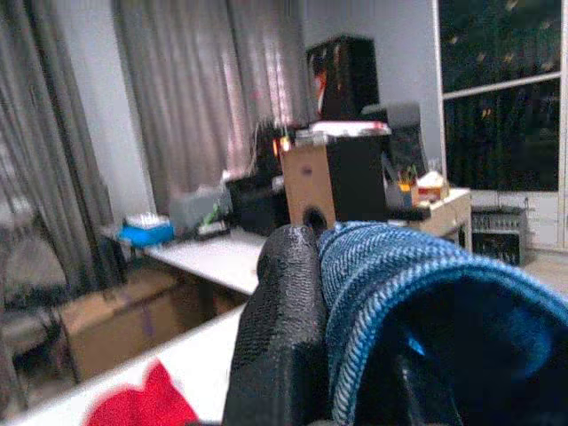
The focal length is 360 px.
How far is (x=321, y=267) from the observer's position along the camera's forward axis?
75 millimetres

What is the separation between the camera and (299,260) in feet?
0.24

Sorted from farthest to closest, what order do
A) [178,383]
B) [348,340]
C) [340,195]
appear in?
[340,195]
[178,383]
[348,340]

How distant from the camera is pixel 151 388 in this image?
0.54 meters

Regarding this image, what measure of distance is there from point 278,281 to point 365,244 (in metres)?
0.02

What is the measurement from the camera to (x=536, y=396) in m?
0.06

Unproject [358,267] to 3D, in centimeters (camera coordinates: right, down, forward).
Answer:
(1.3, 1.0, 6.4)

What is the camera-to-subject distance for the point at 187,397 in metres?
0.54

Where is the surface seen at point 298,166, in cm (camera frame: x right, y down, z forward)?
(3.8, -14.5, 109.5)

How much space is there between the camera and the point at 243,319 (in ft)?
0.22

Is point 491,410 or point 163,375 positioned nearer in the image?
point 491,410

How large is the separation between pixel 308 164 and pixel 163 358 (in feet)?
2.13

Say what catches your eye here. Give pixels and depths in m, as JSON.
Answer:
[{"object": "denim", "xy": [399, 276], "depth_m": 0.057}]

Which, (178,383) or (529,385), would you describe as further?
(178,383)

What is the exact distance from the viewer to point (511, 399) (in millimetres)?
65

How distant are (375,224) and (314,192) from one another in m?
1.00

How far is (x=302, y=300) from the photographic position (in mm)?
62

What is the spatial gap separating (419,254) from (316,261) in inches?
0.91
